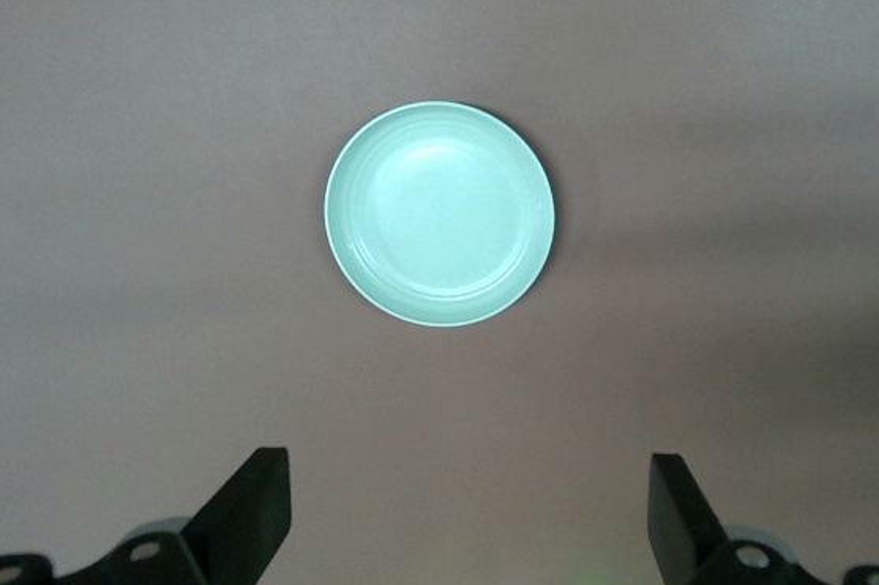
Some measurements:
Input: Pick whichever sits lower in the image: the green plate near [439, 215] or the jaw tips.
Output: the jaw tips
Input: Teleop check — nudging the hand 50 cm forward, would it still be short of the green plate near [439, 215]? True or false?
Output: false
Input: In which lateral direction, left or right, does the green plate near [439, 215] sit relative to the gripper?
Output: left
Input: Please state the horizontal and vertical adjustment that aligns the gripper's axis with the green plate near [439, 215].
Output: left 5.3 cm; up 6.2 cm
